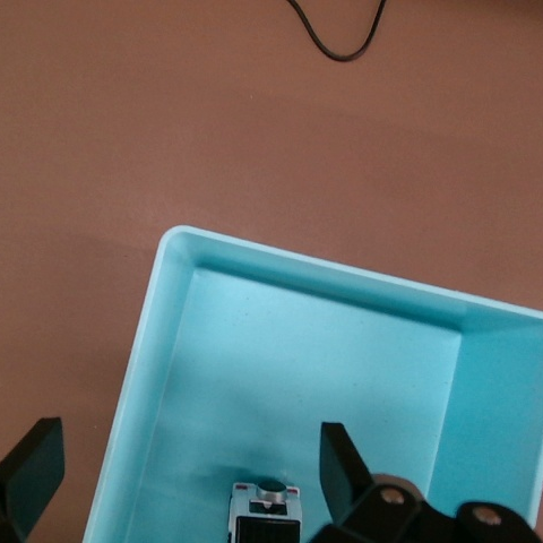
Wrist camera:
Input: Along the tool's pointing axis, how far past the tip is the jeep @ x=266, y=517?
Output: 4.6 inches
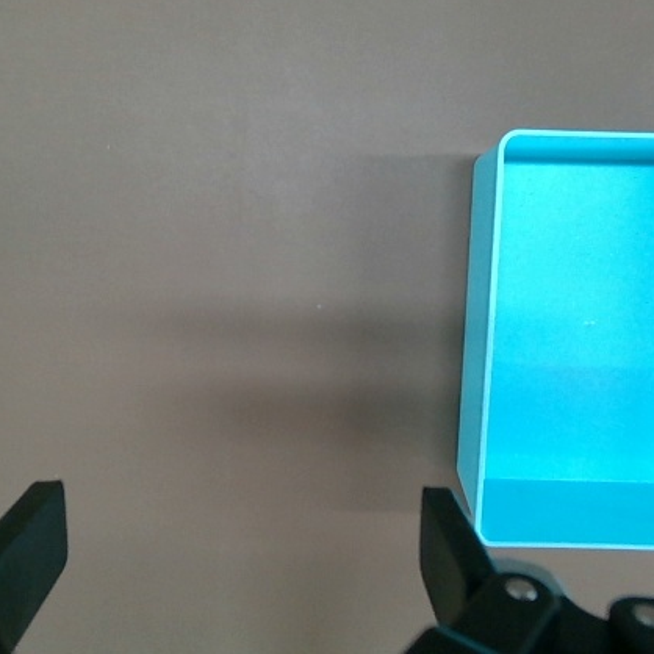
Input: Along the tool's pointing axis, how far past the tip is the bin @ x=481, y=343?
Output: 12.6 inches
